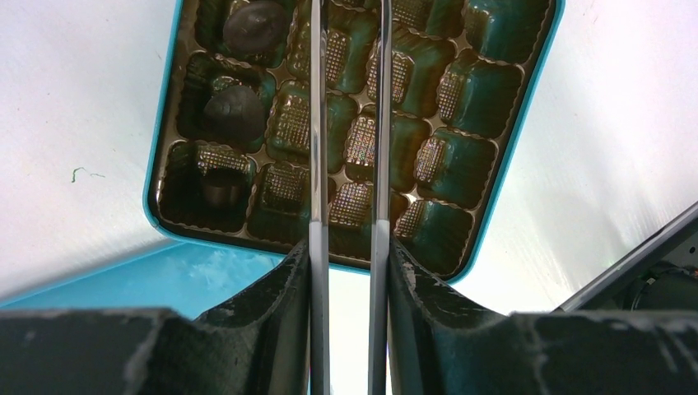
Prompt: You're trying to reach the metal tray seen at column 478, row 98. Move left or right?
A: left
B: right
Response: B

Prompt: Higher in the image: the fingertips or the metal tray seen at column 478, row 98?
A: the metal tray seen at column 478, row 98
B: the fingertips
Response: A

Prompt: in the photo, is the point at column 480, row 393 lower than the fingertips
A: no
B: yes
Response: B

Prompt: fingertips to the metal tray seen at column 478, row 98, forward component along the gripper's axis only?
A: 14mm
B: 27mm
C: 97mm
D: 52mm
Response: C

